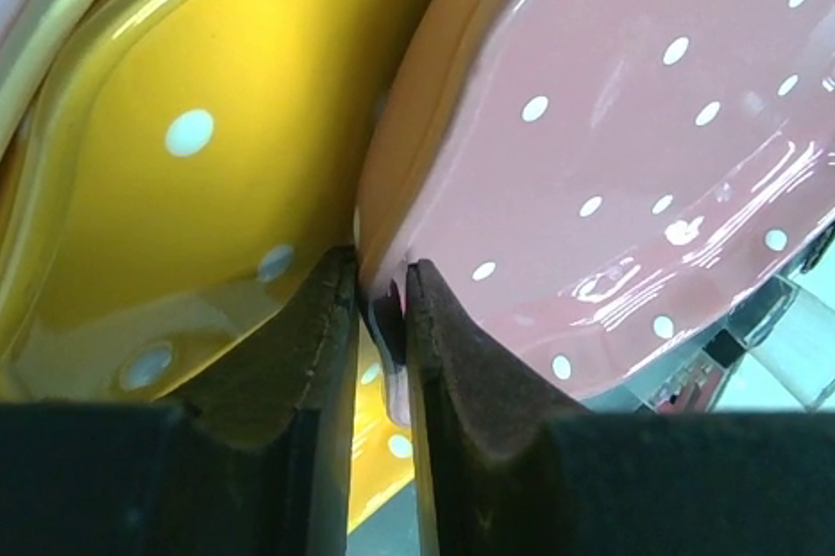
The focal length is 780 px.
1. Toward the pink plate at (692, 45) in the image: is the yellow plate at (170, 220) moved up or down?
up
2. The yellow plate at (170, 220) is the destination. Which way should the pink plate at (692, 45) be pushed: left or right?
left
